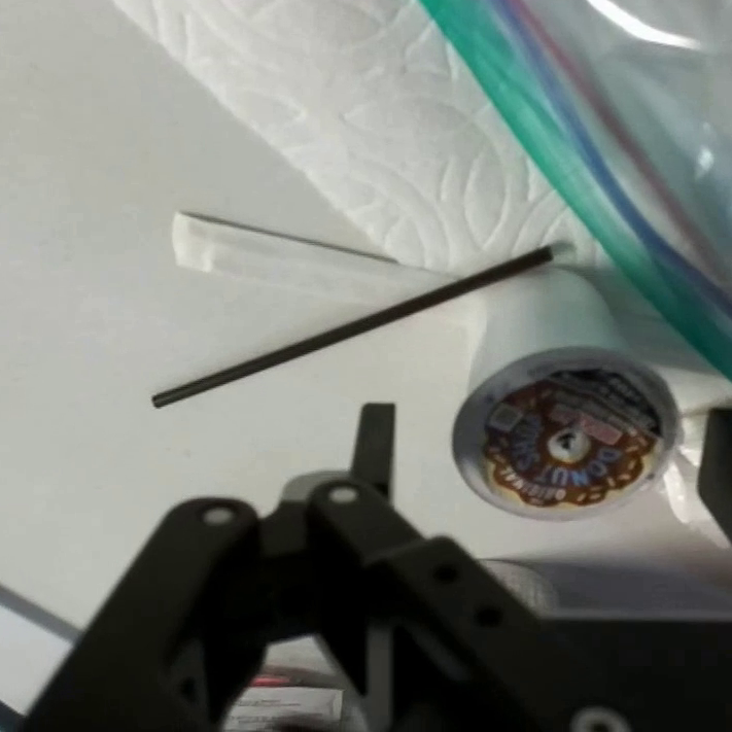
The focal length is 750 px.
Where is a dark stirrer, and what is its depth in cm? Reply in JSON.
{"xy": [525, 262], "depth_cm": 18.7}
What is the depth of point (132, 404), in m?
0.219
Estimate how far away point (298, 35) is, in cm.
15.4
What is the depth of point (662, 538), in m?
0.261
